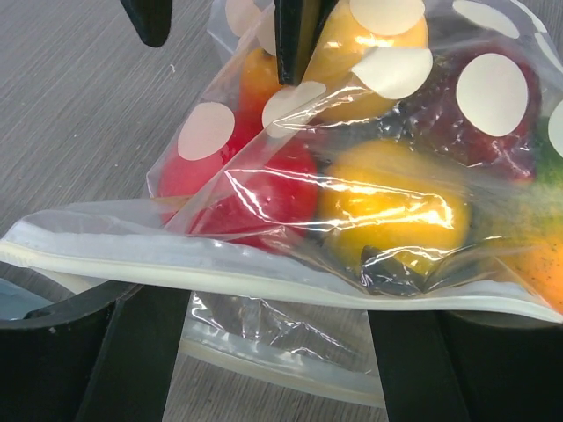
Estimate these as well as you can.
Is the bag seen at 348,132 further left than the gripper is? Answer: no
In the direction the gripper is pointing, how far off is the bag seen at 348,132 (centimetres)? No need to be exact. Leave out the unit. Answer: 2
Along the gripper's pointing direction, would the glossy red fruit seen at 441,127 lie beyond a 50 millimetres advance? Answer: no
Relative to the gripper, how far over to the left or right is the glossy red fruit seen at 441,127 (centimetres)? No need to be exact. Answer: right 6
